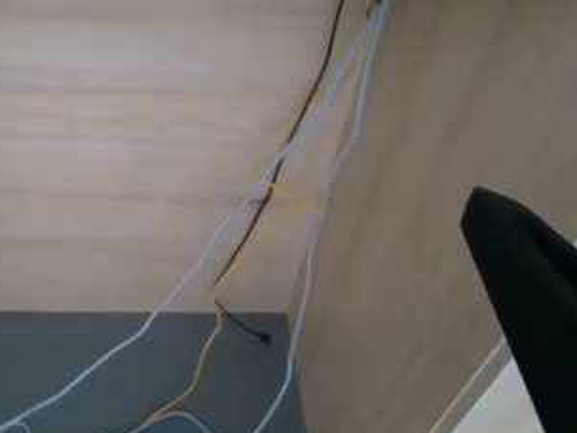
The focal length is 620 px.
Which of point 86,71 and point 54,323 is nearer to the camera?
point 86,71

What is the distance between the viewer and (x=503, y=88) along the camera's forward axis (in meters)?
0.60

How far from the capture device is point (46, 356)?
110.8 cm

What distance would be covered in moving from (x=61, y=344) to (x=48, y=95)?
0.49 meters

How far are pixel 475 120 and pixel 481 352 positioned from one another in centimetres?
21.2

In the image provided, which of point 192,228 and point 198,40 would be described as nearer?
point 198,40

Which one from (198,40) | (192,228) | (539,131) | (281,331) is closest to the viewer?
(539,131)

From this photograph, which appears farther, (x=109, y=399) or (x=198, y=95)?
(x=109, y=399)

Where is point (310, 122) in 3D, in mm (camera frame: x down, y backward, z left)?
(-130, -949, -29)

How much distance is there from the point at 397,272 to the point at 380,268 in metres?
0.05

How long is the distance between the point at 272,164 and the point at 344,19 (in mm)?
249

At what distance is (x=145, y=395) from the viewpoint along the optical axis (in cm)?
109.3

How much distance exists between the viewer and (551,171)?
0.54 metres

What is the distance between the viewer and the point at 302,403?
1.14 m

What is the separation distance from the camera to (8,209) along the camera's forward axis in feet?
3.22

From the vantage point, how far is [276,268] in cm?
117.0

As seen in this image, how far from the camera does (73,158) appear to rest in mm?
931

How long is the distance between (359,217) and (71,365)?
22.90 inches

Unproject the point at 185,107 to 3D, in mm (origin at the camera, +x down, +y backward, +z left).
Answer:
(-150, -903, 145)

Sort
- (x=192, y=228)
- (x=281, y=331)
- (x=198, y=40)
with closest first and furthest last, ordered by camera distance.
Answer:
1. (x=198, y=40)
2. (x=192, y=228)
3. (x=281, y=331)

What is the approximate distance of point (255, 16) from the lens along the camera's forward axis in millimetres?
827

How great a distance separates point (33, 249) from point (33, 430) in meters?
0.30

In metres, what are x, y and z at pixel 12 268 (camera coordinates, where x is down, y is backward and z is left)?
(0.094, -1.073, 0.480)
